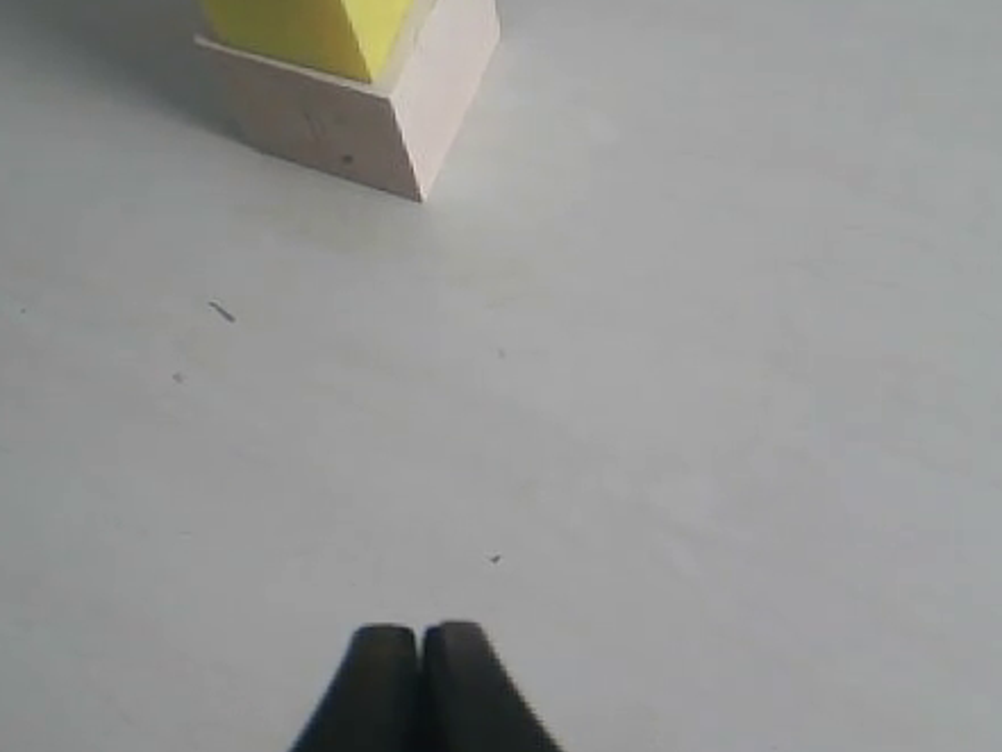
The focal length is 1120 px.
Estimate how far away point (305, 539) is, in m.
0.421
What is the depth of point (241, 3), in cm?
36.3
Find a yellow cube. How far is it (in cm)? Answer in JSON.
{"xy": [326, 10], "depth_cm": 34.7}
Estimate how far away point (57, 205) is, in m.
0.484
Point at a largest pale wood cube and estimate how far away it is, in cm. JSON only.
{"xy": [387, 132], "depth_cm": 40.4}
